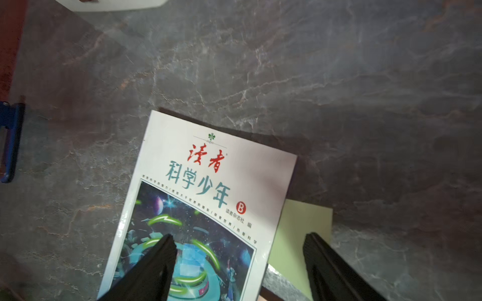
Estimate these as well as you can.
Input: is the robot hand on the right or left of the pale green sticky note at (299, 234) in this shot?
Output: left
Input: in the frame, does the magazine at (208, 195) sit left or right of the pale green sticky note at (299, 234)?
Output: left
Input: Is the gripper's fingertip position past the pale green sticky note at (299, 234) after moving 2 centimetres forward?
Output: no
